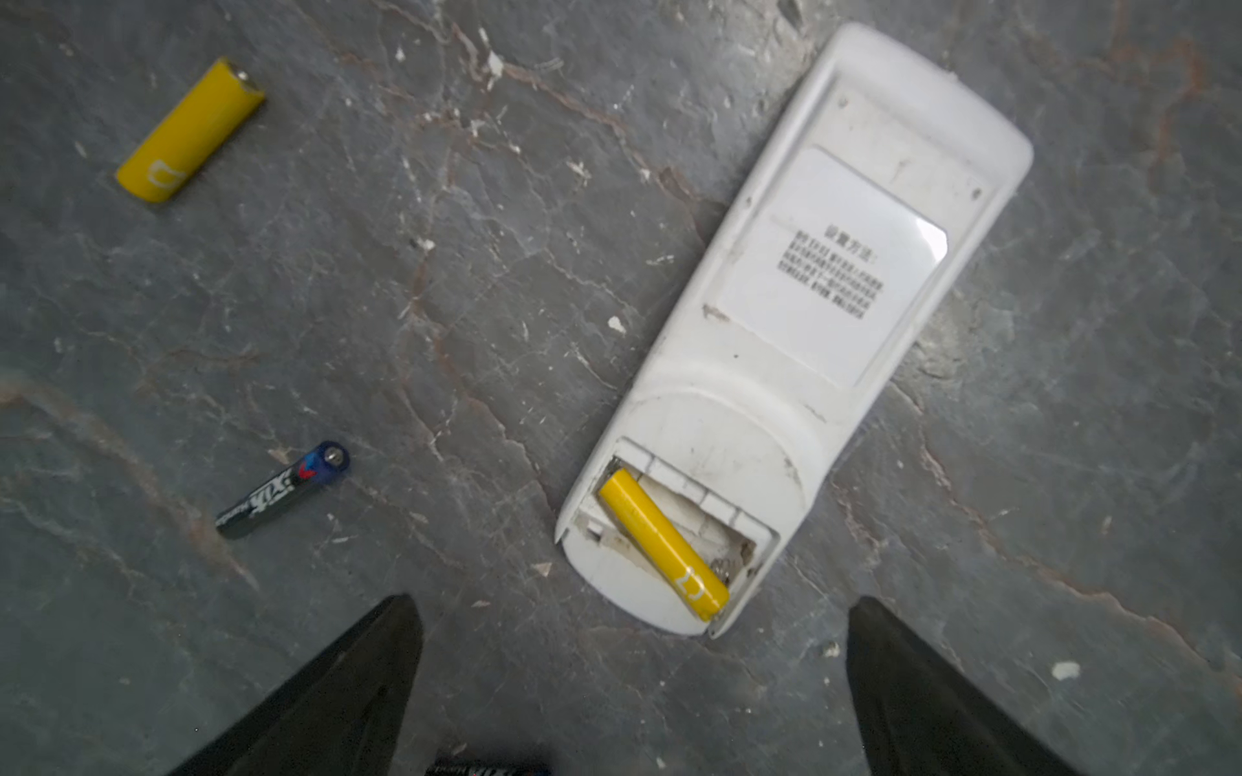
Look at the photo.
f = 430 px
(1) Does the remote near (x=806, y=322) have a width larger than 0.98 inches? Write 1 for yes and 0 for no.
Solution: 1
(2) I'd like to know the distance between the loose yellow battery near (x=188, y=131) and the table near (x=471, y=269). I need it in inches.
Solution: Just about 3 inches.
